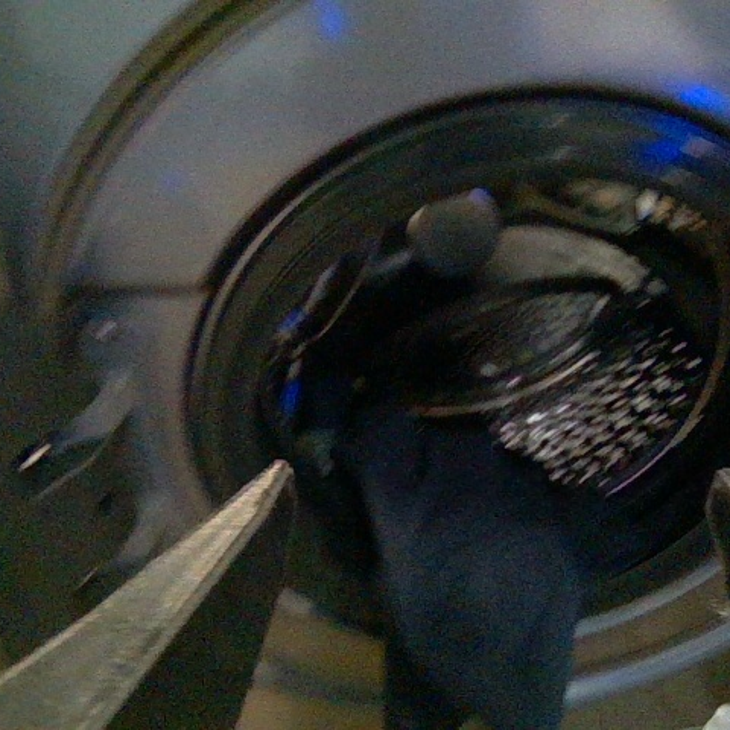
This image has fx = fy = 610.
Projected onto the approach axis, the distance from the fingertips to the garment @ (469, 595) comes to 221 mm.
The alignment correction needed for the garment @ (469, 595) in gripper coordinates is 13 mm right and 293 mm down.
